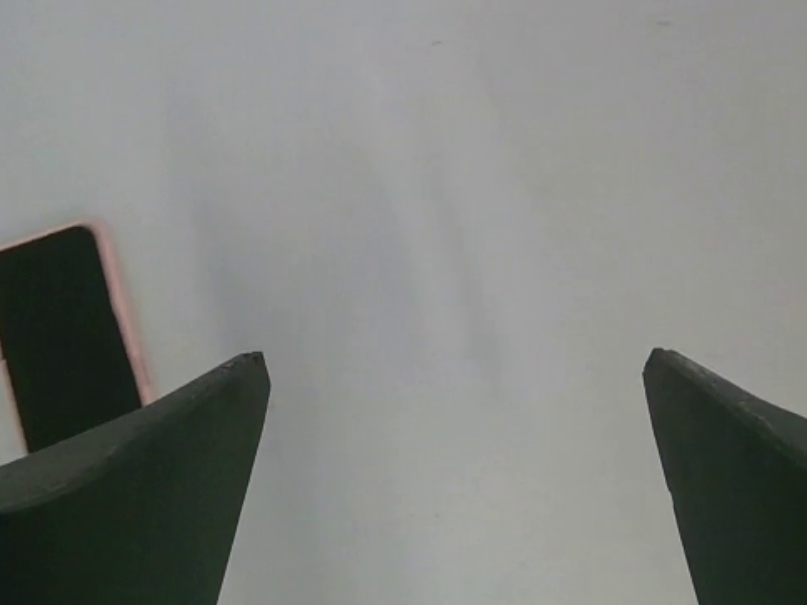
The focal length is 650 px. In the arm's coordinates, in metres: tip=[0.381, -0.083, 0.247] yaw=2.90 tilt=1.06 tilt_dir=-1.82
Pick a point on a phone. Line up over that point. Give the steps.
Phone: at (67, 345)
Where the gripper would land: (455, 388)
Offset right in the picture ≈ -0.221 m
Offset up in the picture ≈ 0.025 m
Picture right, in the arm's axes = (cos(yaw), sin(yaw)) = (cos(2.90), sin(2.90)) = (-0.971, 0.239)
Picture up, in the arm's axes = (-sin(yaw), cos(yaw)) = (-0.239, -0.971)
Move = offset right × picture right + offset up × picture up = -0.221 × (-0.971, 0.239) + 0.025 × (-0.239, -0.971) = (0.209, -0.077) m
New position = tip + move = (0.381, -0.083) + (0.209, -0.077) = (0.590, -0.160) m
Length of the move = √(0.209² + (-0.077)²) = 0.223 m
Lined up to begin with (within 0.02 m)? 0.223 ≥ 0.02, so no
